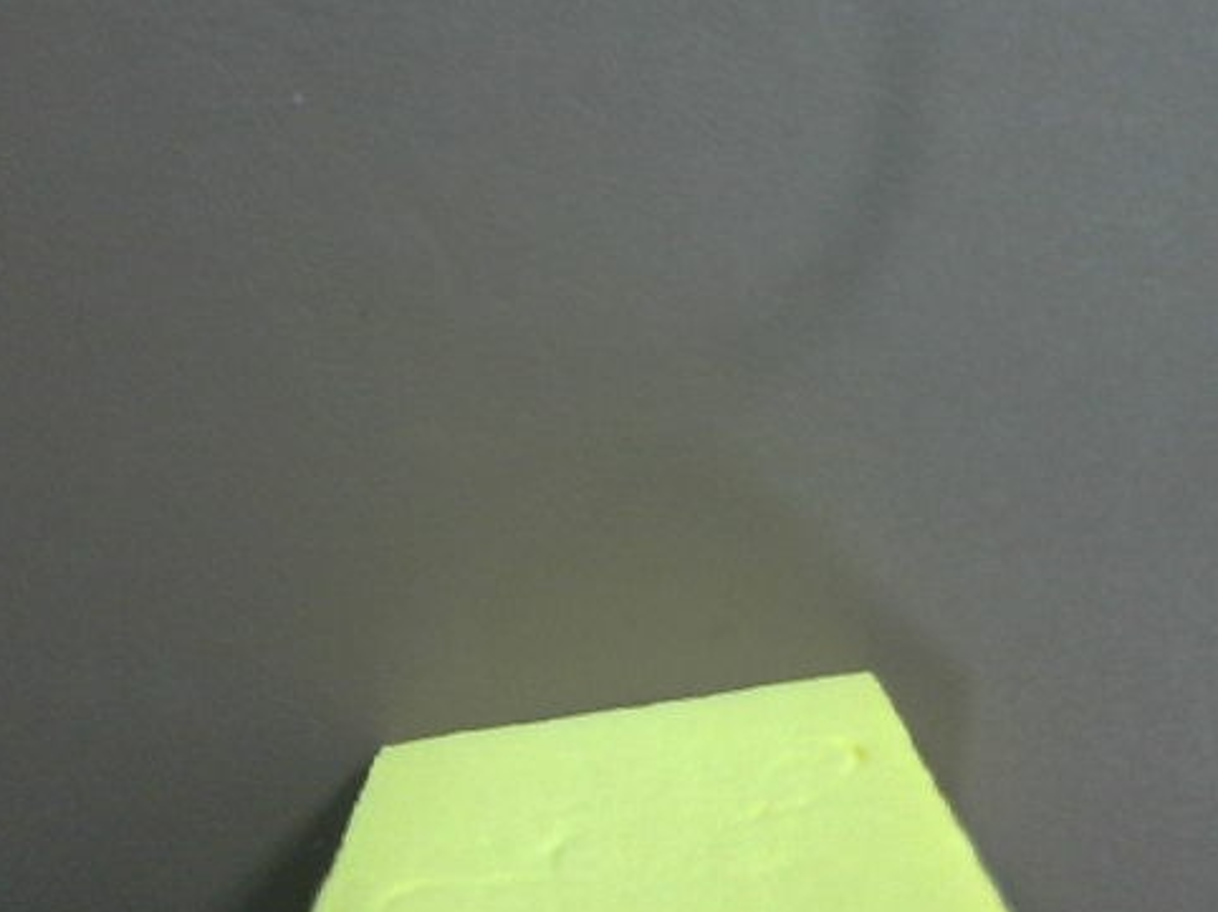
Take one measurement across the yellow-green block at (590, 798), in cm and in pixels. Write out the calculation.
Real size ≈ 6.4 cm
Edges: (362, 798), (941, 798)
Size in the image = 941 − 362 = 579 px
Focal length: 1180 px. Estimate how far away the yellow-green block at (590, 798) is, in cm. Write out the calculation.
Distance = focal length × real size / size in the image = 1180 × 6.4 / 579 = 13.0 cm
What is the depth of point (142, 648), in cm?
14.8
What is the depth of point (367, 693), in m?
0.15
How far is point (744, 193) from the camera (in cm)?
14.1
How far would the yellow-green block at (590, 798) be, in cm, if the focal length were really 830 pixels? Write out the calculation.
Distance = focal length × real size / size in the image = 830 × 6.4 / 579 = 9.2 cm
